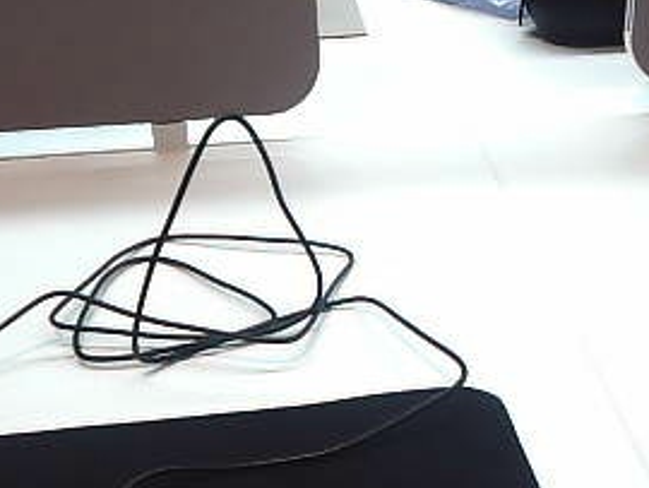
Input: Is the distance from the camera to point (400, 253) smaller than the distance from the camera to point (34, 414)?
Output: No
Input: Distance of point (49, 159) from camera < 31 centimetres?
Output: No
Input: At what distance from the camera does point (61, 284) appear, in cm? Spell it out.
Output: Fifty-five centimetres
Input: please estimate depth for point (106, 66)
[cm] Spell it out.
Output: Seventy centimetres
